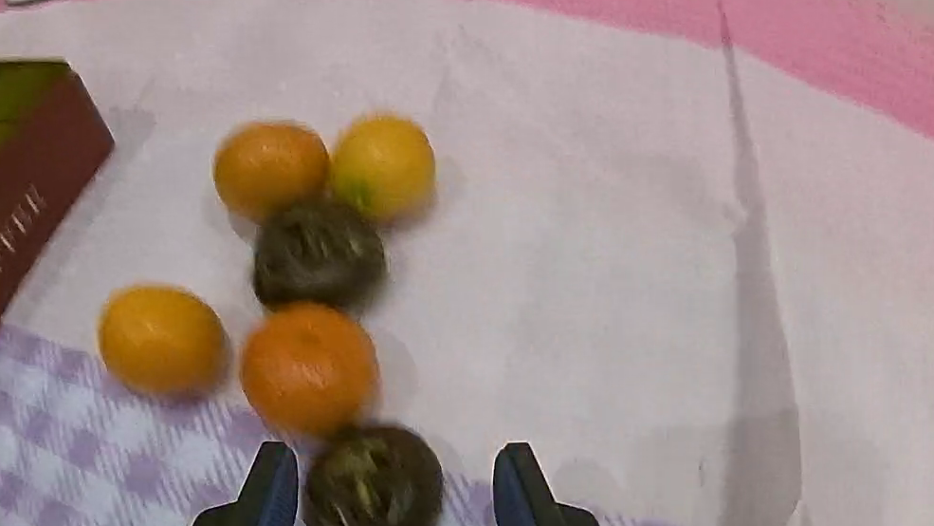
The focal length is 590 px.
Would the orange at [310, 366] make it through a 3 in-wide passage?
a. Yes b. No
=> a
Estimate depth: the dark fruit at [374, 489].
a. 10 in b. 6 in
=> b
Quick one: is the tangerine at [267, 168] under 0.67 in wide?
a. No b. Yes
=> a
